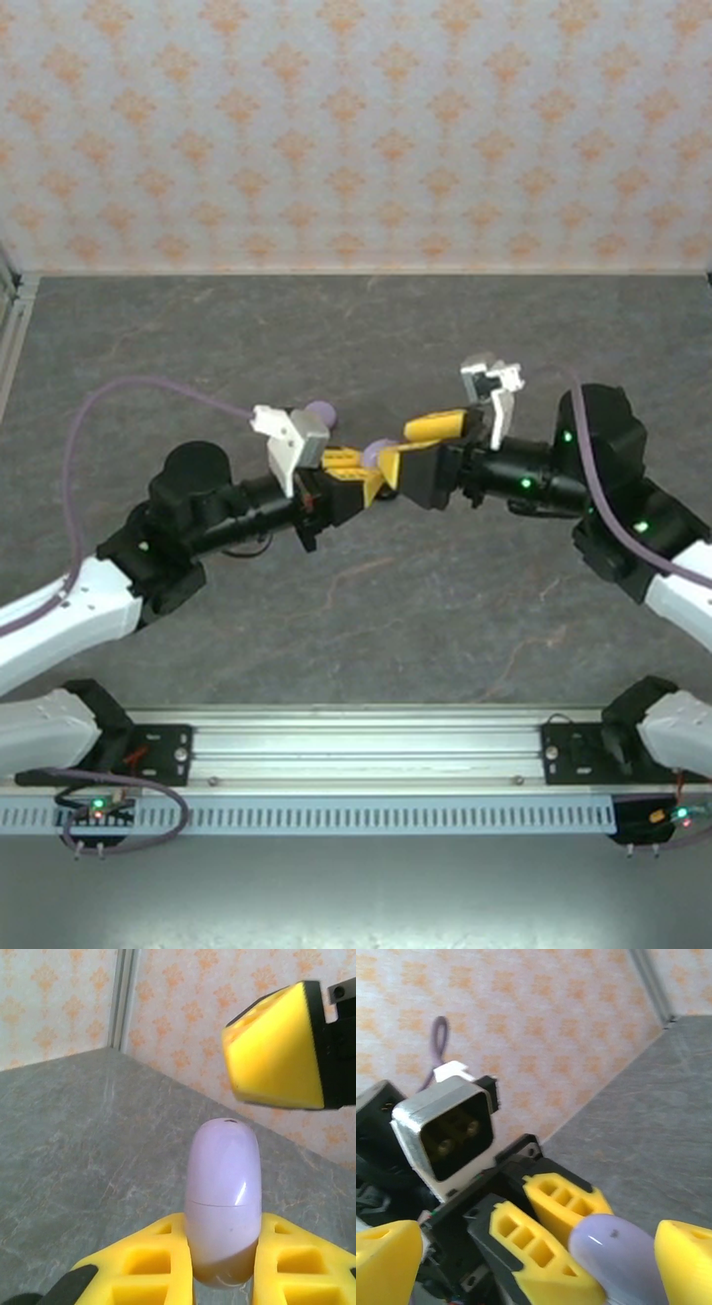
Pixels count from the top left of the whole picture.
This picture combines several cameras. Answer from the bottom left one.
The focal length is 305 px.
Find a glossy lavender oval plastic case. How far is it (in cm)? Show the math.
Position in the image: (222, 1197)
Endpoints: (185, 1202), (261, 1202)
Size in the image = 261 − 185 = 76 px
Physical size ≈ 1.9 cm
Distance = focal length × physical size ÷ size in the image = 305 × 1.9 ÷ 76 = 7.6 cm
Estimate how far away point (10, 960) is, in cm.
52.5
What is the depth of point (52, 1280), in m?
0.30
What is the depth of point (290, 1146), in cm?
65.3
